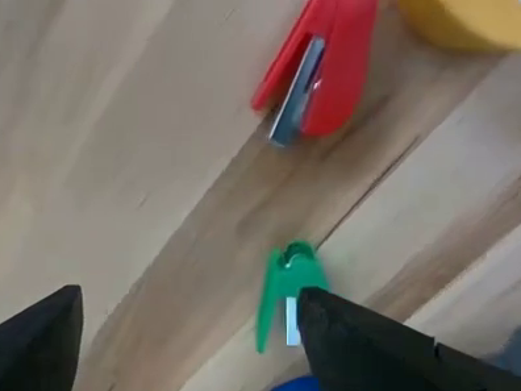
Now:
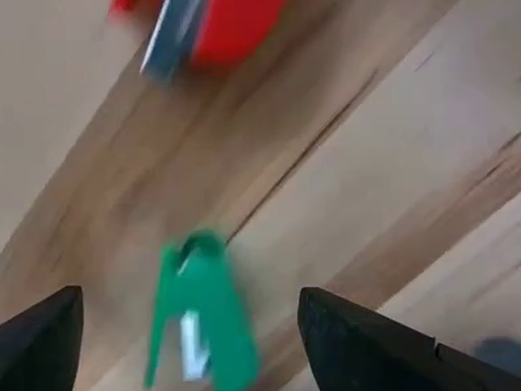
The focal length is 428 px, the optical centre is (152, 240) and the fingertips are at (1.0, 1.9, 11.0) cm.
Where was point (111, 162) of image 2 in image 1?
[236, 195]
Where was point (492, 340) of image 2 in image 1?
out of view
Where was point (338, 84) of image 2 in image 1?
[394, 142]
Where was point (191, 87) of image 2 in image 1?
[295, 148]
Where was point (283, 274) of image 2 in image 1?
[357, 273]
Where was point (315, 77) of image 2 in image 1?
[378, 137]
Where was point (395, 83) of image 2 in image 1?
[433, 141]
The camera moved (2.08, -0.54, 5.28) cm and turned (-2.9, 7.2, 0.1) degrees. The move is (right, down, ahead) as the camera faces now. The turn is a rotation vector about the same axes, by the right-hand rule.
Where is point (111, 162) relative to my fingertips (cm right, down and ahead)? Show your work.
Match in image 1: (236, 195)
Lens distortion: small
With the camera's turn undone = (236, 195) rotated by (2.9, -7.2, -0.1) degrees = (181, 174)
Shift in x = 181 − 111 = 70 px
Pixels from centre = 181 − 152 = 29 px
Depth = (focal length × move right − pixels from centre × move ahead) / shift = (428 × 2.08 − 29 × 5.28) / 70 = (890.24 − 153.12) / 70 = 737.12 / 70 = 10.5 cm
Right of the camera = (x − centre x) × depth / focal length = (111 − 152) × 10.5 / 428 = -1.0 cm
Down from the camera = (y − centre y) × depth / focal length = (162 − 240) × 10.5 / 428 = -1.9 cm
From the fingertips = (right, down, depth) − fingertips = (-1.0, -1.9, 10.5) − (1.0, 1.9, 11.0) = (-2.0, -3.8, -0.5) cm
Would the fingertips close on that exact spot? no
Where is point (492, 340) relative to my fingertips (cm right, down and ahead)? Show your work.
Match in image 1: out of view, so can't triangulate
Depth by eye ≈ 11.9 cm
Right of the camera = (x − centre x) × depth / focal length = (492 − 152) × 11.9 / 428 = 9.5 cm
Down from the camera = (y − centre y) × depth / focal length = (340 − 240) × 11.9 / 428 = 2.8 cm
From the fingertips = (right, down, depth) − fingertips = (9.5, 2.8, 11.9) − (1.0, 1.9, 11.0) = (8.5, 0.9, 0.9) cm
Would the fingertips close on that exact spot? no
